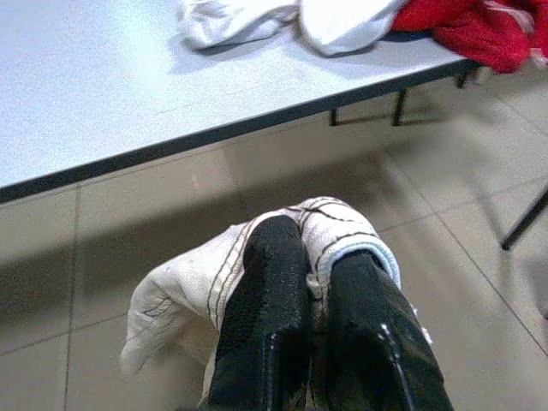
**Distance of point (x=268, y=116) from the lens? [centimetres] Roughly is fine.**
Approximately 30 centimeters.

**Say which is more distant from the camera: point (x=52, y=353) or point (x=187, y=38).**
Point (x=52, y=353).

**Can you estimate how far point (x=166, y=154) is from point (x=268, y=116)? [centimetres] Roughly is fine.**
Approximately 9 centimeters.

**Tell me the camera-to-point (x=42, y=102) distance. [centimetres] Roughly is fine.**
Approximately 35 centimeters.

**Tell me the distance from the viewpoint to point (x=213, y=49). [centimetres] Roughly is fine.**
Approximately 38 centimeters.

